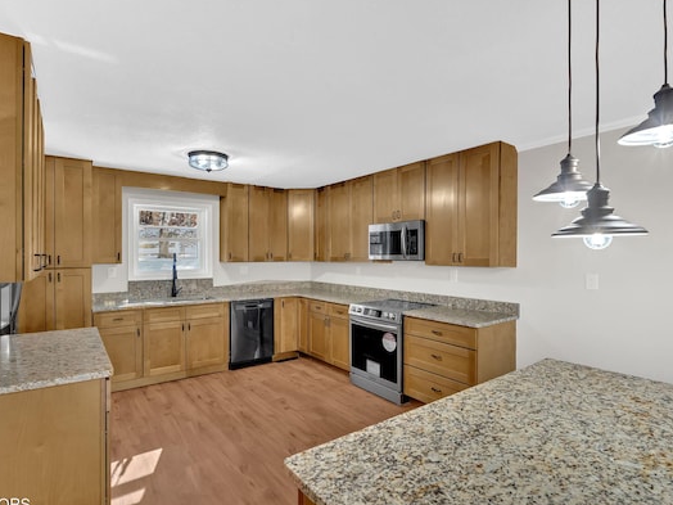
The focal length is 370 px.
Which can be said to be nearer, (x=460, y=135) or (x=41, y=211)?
(x=41, y=211)

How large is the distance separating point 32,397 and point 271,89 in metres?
1.94

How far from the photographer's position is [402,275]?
443 cm

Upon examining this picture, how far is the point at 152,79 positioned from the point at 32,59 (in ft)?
1.72

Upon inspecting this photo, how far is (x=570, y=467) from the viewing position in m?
0.99

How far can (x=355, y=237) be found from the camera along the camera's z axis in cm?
466

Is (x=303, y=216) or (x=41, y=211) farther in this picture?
(x=303, y=216)

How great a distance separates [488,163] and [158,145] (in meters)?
2.88

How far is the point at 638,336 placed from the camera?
8.73 feet

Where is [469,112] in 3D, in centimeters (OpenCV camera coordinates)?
(89, -94, 250)

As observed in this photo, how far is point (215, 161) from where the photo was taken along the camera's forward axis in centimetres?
334

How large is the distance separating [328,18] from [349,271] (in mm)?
3925

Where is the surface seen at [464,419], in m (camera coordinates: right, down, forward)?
(0.44, 0.57, 1.27)

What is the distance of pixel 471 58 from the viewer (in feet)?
5.89

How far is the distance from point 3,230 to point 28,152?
37cm

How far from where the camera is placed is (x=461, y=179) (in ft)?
11.4

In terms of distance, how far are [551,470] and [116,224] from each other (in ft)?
14.1

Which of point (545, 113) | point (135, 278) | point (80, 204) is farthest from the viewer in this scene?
point (135, 278)

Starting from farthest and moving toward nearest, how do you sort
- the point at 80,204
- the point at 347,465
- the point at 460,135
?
the point at 80,204 > the point at 460,135 > the point at 347,465

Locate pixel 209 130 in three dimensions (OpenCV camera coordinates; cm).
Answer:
(-96, -92, 276)

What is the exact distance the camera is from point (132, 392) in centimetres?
377

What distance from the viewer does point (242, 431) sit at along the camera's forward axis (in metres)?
2.98

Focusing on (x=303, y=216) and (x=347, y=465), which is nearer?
(x=347, y=465)
